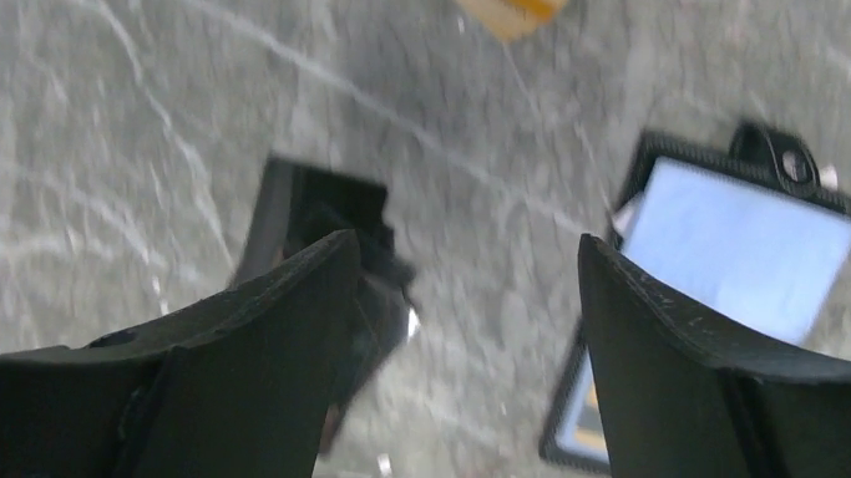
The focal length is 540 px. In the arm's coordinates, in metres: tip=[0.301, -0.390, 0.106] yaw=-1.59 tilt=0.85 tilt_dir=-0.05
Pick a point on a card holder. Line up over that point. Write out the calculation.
Card holder: pixel (755, 166)
Going straight down, the gripper lands at: (466, 214)
Gap right in the image ≈ 0.129 m
Gap up in the image ≈ 0.022 m
Image right, in the arm's axes = (cos(yaw), sin(yaw)) = (cos(-1.59), sin(-1.59)) = (-0.019, -1.000)
Image up, in the arm's axes = (-sin(yaw), cos(yaw)) = (1.000, -0.019)
Move = gap right × image right + gap up × image up = 0.129 × (-0.019, -1.000) + 0.022 × (1.000, -0.019) = (0.020, -0.129) m
Goal = tip + move = (0.301, -0.390) + (0.020, -0.129) = (0.321, -0.519) m
Length of the move = √(0.020² + (-0.129)²) = 0.131 m
Lined up before the move (within 0.02 m)? 0.131 ≥ 0.02, so no
